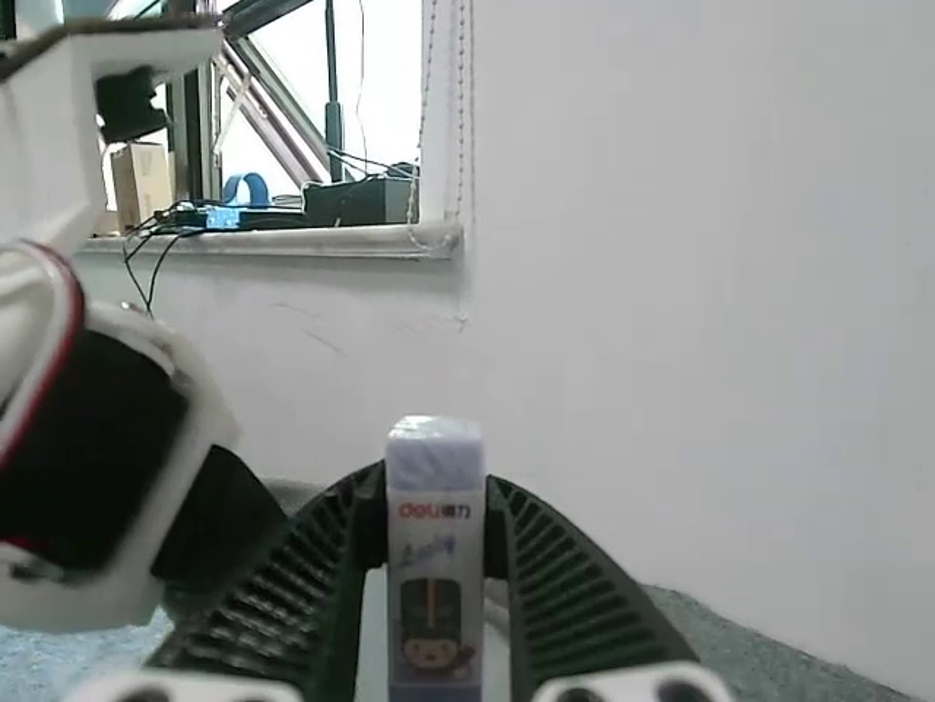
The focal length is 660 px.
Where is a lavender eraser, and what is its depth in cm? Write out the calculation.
Position in the image: (434, 587)
Edge pixels: (387, 558), (482, 558)
Apparent size = 482 − 387 = 95 px
Physical size ≈ 1.7 cm
Depth = focal length × physical size / apparent size = 660 × 1.7 / 95 = 11.8 cm
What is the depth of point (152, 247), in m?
1.12
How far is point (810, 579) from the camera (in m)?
0.40
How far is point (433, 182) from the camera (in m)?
0.63
